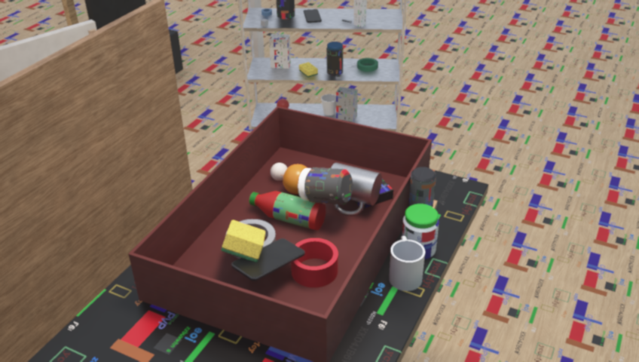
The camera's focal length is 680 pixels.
[request] Depth ordering question: the ball at pixel (278, 171) in front of the phone at pixel (269, 259) relative to the camera?
[reply] no
[request] Give the depth of the spot at (224, 173) relative to the camera. (Unit: m) Answer in a sentence.
[reply] The spot at (224, 173) appears at a camera distance of 1.52 meters.
[request] Is the spot at (234, 173) or the jar at pixel (422, 227) the nearer one? Answer in a sentence.
[reply] Of the spot at (234, 173) and the jar at pixel (422, 227), the shallower in depth is the jar at pixel (422, 227).
[request] I need to know: is the spot at (95, 149) nearer the camera than the spot at (176, 310) is?
[reply] no
[request] the camera and the spot at (46, 167) more than 1 meter apart?
[reply] yes
[request] Depth to the spot at (191, 243), please. (Unit: m) Answer in a sentence.
[reply] The estimated depth of the spot at (191, 243) from the camera is 1.46 meters.
[request] Looking at this photo, what's the depth of the spot at (44, 212) in m? Answer in a sentence.
[reply] Looking through the camera, the spot at (44, 212) is about 1.61 meters away.
